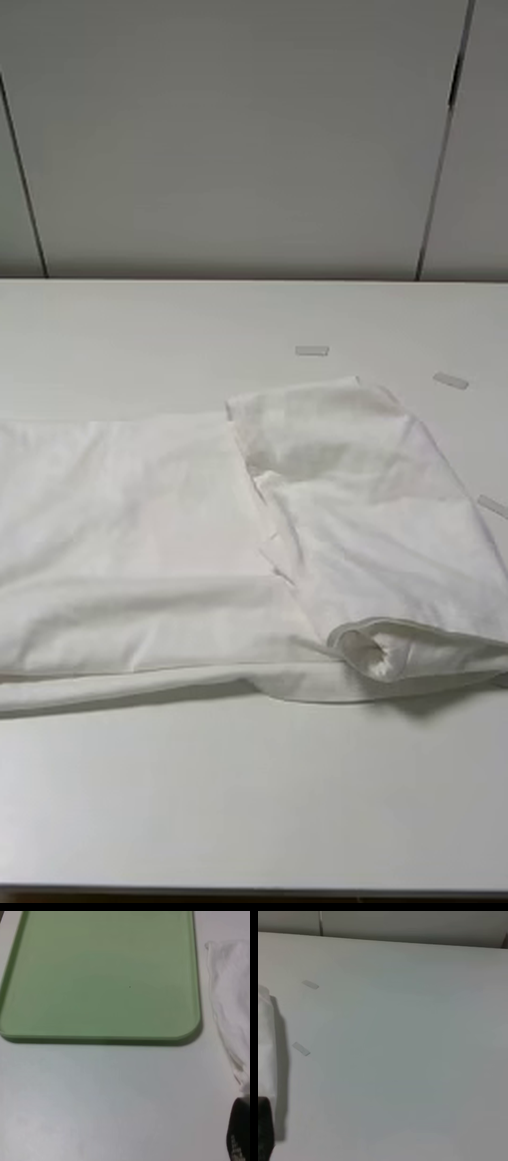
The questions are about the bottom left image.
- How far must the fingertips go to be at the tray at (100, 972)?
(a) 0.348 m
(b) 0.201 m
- a
